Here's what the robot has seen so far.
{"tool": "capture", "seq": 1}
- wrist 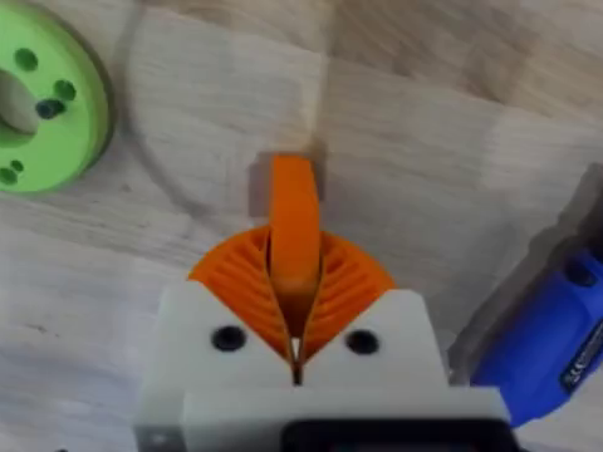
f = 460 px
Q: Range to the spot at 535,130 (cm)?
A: 22 cm.
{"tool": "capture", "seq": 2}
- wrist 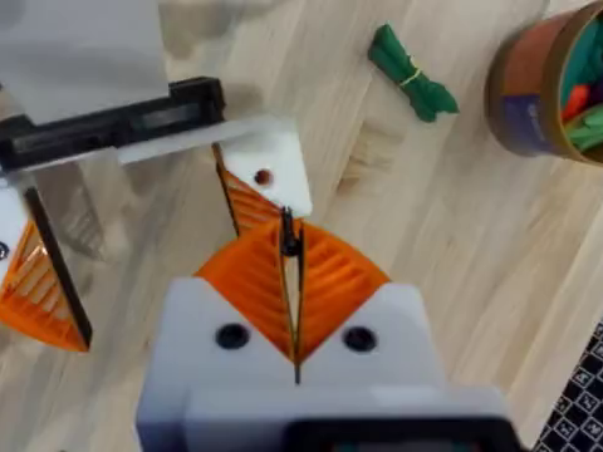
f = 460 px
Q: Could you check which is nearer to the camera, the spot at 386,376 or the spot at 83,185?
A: The spot at 386,376.
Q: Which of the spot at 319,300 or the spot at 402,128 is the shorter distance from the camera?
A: The spot at 319,300.
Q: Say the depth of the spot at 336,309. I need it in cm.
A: 15 cm.
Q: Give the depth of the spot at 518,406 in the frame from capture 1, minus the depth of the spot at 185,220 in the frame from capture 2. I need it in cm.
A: -15 cm.
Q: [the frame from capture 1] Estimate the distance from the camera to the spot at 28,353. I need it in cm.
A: 30 cm.
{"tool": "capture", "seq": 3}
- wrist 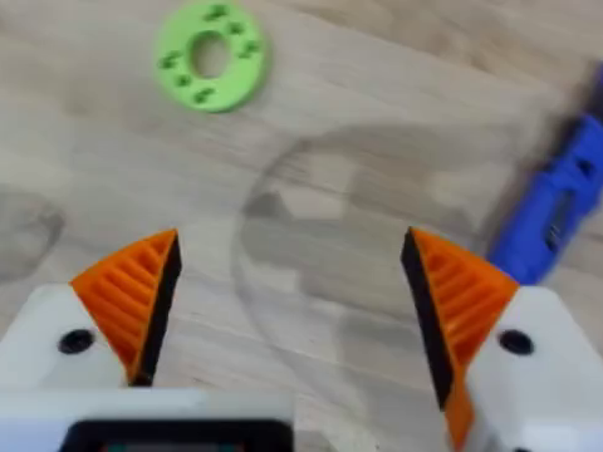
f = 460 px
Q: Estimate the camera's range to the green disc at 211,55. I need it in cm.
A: 38 cm.
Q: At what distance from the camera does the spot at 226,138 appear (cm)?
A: 39 cm.
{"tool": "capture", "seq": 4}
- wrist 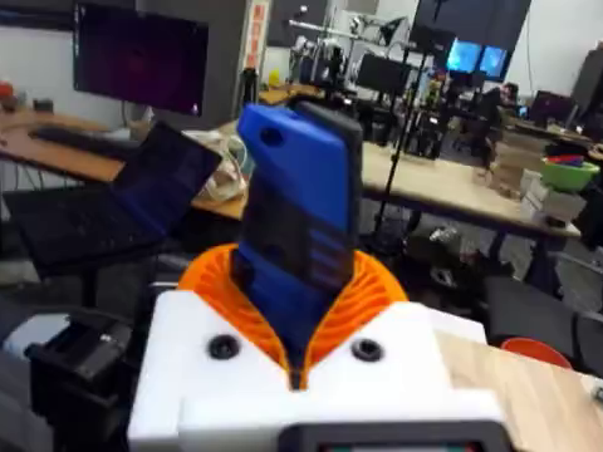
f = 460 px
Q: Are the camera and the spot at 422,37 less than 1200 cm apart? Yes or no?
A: Yes.
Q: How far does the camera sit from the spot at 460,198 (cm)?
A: 205 cm.
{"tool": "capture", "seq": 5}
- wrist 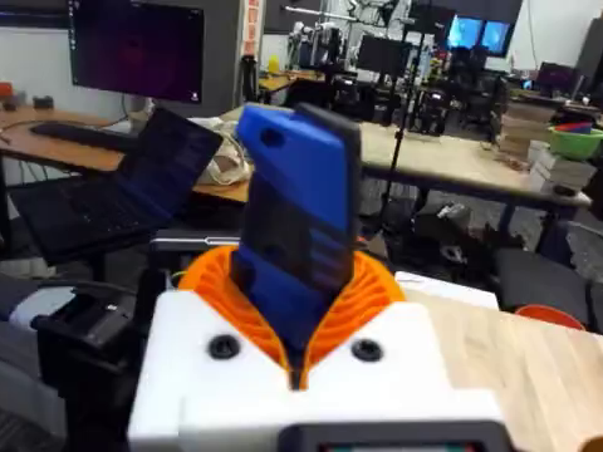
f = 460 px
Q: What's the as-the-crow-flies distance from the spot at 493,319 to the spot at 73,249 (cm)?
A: 76 cm.
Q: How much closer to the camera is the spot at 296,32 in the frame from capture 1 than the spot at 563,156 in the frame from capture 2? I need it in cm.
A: 22 cm.
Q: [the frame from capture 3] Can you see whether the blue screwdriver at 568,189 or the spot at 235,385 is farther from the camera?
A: The spot at 235,385.
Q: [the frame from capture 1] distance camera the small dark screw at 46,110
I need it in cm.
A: 19 cm.
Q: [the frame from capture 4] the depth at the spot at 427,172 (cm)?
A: 235 cm.
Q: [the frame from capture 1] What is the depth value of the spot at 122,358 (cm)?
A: 30 cm.
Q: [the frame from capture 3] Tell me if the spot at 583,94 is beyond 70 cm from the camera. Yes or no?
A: No.
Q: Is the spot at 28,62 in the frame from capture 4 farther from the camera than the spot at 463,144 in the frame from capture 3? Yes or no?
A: Yes.
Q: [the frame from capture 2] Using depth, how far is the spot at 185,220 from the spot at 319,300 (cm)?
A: 27 cm.
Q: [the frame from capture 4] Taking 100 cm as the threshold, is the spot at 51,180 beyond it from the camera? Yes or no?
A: Yes.
